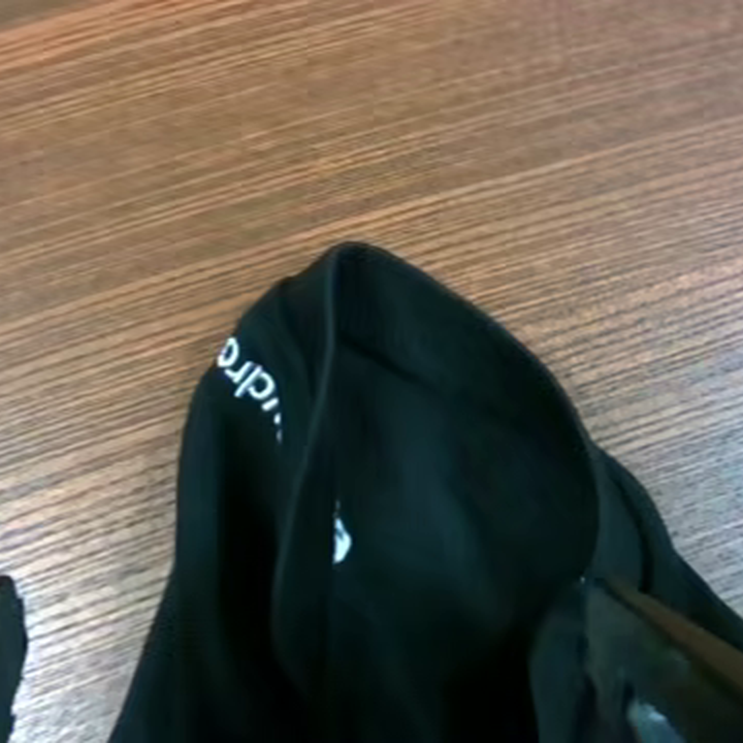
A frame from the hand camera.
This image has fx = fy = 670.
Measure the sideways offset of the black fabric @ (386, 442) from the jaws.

0.019 meters right.

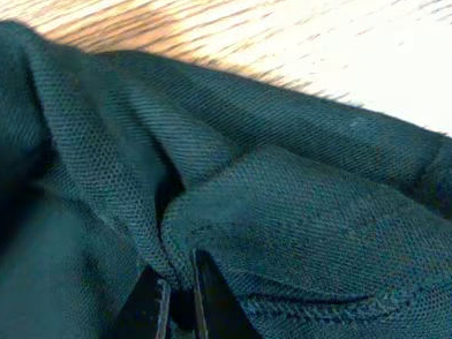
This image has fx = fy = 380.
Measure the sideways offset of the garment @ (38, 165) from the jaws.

0.041 meters left.

